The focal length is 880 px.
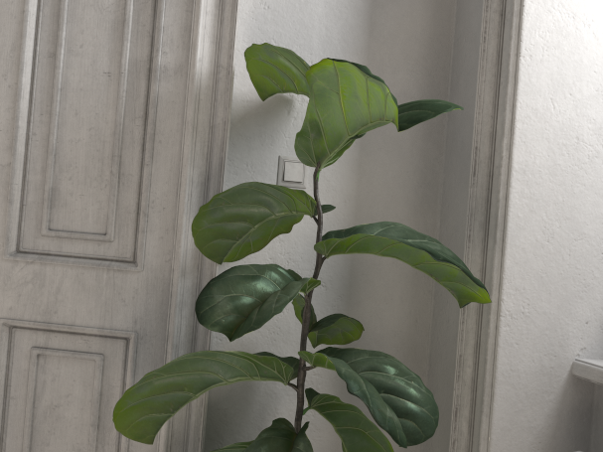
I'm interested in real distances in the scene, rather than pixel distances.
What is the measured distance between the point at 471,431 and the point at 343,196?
0.68 meters

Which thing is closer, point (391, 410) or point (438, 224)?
point (391, 410)

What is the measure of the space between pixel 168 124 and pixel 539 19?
0.95 m

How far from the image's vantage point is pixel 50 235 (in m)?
2.30

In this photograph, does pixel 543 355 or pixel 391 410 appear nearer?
pixel 391 410

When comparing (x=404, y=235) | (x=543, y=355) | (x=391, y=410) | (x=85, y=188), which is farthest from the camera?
(x=85, y=188)

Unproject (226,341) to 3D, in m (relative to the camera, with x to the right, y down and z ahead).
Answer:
(-0.20, 0.30, 2.28)

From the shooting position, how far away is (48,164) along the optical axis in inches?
90.4

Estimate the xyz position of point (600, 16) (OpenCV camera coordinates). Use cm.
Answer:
(72, -51, 214)

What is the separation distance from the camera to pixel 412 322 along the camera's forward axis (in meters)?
2.42

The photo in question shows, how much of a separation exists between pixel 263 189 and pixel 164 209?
0.35 meters

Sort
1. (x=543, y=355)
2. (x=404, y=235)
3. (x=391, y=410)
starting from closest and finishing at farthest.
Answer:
(x=391, y=410)
(x=404, y=235)
(x=543, y=355)

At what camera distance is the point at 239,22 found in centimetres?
226

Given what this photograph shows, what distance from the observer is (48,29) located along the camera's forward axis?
7.57 feet

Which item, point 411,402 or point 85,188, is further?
point 85,188

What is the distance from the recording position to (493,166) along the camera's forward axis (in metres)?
2.15

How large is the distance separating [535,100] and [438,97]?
38 centimetres

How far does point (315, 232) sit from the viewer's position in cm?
234

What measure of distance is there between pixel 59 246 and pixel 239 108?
599 millimetres

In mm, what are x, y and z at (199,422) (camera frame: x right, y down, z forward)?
(-259, 496, 2226)

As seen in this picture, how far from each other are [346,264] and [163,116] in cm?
62

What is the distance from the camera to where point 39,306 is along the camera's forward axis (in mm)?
2285

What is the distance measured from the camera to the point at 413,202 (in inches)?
95.0
